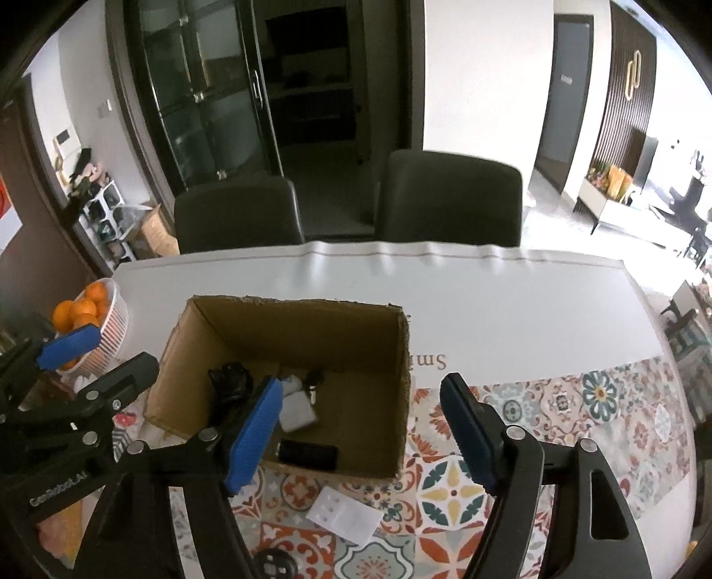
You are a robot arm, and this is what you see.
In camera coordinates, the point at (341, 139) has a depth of 2.651 meters.
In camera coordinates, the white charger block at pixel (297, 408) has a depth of 0.306 meters.
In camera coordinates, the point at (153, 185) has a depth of 1.201 meters.
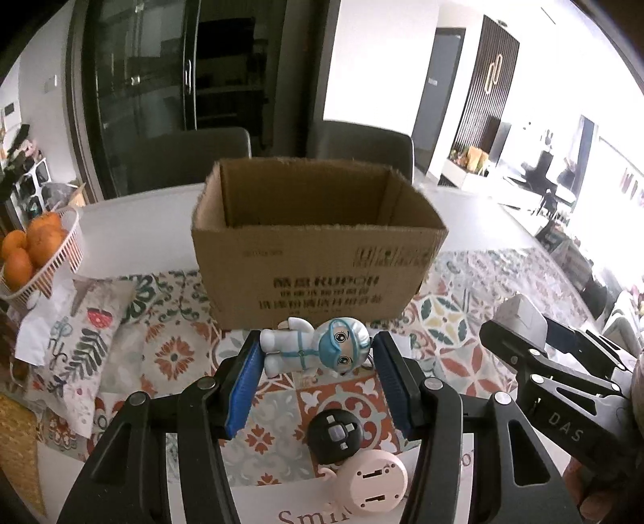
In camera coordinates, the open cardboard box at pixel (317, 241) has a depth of 0.196 meters.
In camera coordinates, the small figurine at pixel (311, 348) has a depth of 0.107 meters.
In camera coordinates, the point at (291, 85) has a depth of 1.172 meters.
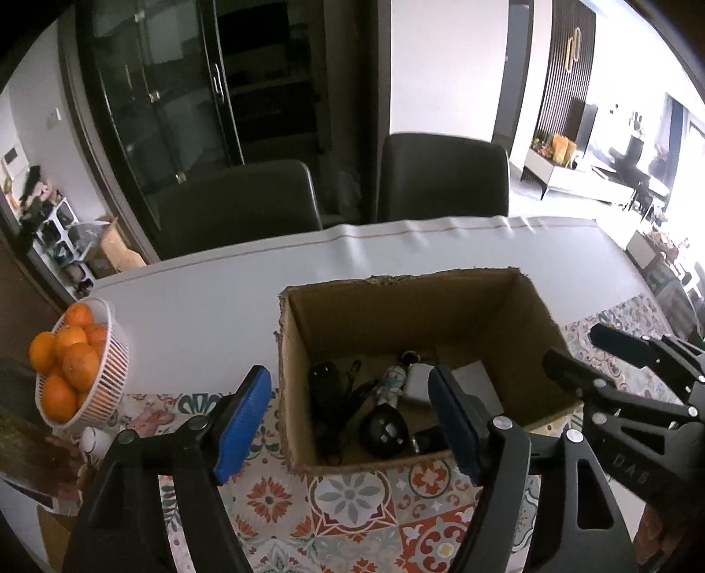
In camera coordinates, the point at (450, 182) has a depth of 0.639 meters.
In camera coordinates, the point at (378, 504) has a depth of 0.236 meters.
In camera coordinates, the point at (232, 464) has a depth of 0.068 meters.
